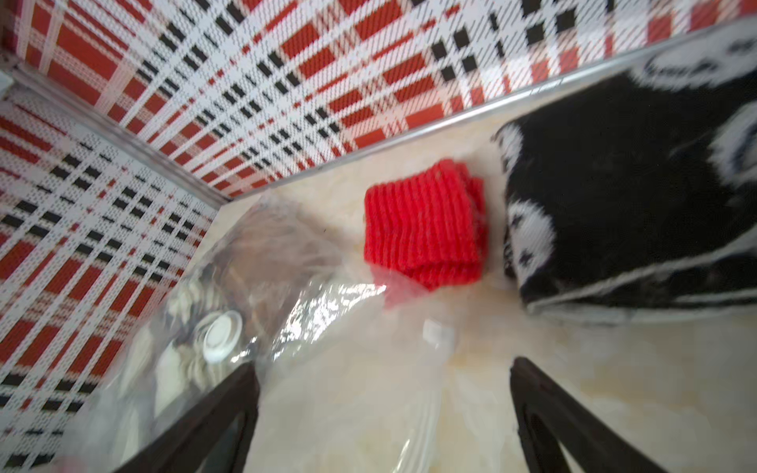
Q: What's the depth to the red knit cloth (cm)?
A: 24.4
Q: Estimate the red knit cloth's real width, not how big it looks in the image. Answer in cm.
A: 11.7
